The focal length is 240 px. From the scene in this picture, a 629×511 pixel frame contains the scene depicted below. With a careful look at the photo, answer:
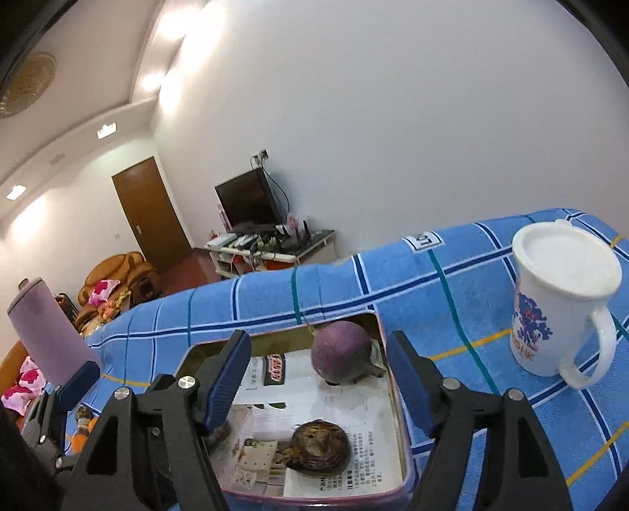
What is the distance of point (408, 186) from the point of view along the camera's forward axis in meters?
1.08

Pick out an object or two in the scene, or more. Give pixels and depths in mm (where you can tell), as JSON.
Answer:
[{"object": "brown striped fruit", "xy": [319, 443], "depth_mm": 125}, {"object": "purple fruit", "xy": [341, 357], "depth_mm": 167}, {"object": "white mug", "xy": [558, 307]}]

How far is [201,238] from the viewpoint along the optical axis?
3535 millimetres

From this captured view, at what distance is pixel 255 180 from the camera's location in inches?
63.29

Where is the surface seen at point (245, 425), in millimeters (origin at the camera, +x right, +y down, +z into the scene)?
(-64, 138, 178)

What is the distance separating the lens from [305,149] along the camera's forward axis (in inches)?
53.80

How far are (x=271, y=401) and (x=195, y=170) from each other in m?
3.08

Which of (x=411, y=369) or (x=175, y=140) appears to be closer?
(x=411, y=369)

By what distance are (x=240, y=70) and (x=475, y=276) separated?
6.518ft

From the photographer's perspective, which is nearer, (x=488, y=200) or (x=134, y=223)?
(x=488, y=200)

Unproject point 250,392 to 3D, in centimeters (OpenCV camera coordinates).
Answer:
(-6.6, 12.0, 21.1)

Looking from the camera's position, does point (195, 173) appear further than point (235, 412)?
Yes

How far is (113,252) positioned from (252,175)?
3.38 meters

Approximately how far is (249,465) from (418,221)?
1232 millimetres

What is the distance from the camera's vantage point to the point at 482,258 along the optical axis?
208mm

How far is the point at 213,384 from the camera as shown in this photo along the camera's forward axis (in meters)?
0.07

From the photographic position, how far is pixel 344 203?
1403mm

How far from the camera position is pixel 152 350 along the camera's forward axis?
0.936 feet
